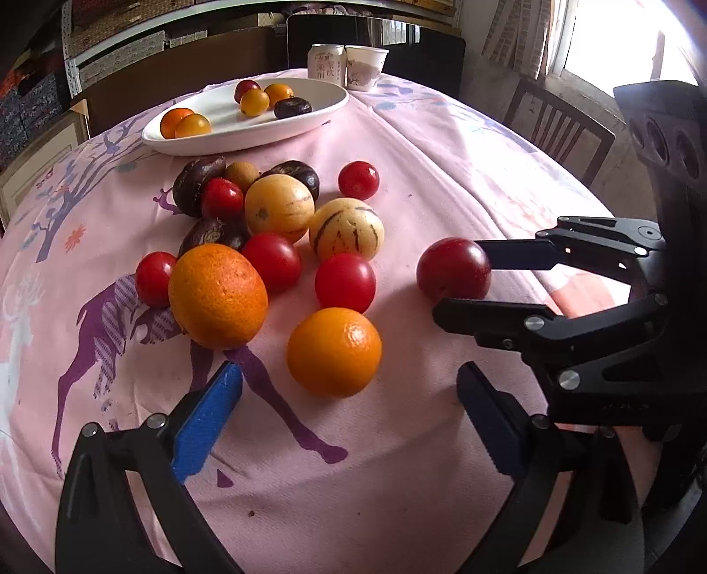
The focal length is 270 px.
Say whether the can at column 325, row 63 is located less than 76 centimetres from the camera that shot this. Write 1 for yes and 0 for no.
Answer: 1
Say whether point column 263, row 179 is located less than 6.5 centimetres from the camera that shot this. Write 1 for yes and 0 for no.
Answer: 0
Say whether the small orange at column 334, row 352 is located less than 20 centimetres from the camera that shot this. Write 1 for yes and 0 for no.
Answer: 1
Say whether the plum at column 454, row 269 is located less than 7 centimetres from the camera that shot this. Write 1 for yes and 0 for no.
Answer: 0
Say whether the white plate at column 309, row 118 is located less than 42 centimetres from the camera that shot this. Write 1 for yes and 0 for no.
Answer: 1
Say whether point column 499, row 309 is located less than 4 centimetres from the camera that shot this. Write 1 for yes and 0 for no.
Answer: 0
